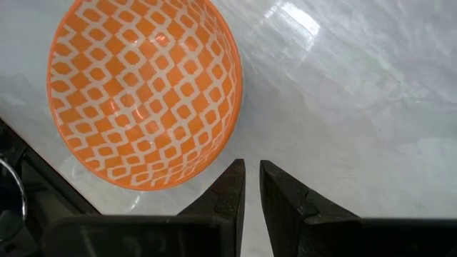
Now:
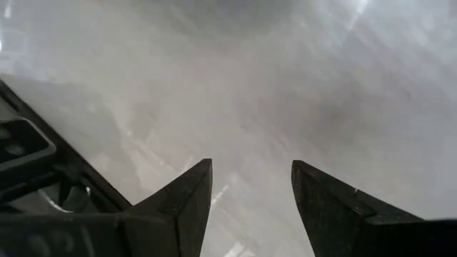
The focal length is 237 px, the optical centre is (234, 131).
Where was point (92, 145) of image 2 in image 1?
[38, 133]
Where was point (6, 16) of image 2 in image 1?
out of view
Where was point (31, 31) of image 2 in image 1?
out of view
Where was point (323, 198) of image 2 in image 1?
on the gripper
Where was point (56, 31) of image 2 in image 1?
[17, 38]
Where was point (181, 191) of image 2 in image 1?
on the gripper
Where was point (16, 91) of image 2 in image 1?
out of view
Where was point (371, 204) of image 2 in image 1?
on the gripper
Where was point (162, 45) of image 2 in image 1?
hidden
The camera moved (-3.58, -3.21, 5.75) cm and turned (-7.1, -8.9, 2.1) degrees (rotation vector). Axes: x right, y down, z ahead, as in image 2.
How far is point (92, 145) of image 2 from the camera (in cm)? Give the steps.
In image 1: (38, 133)
Lens distortion: small
With the camera's turn undone = (38, 133) rotated by (7.1, 8.9, -2.1) degrees = (92, 111)
Shift in y = 111 - 145 = -34 px
Pixels from centre = 111 - 131 = -20 px
Depth = (focal length * move down - pixels from centre * move ahead) / shift = (237 * (-3.21) - (-20) * 5.75) / (-34) = (-760.77 - (-115)) / (-34) = -645.77 / (-34) = 19.0 cm
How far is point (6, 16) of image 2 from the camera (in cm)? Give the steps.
In image 1: out of view, so can't triangulate
Estimated depth: about 18.1 cm
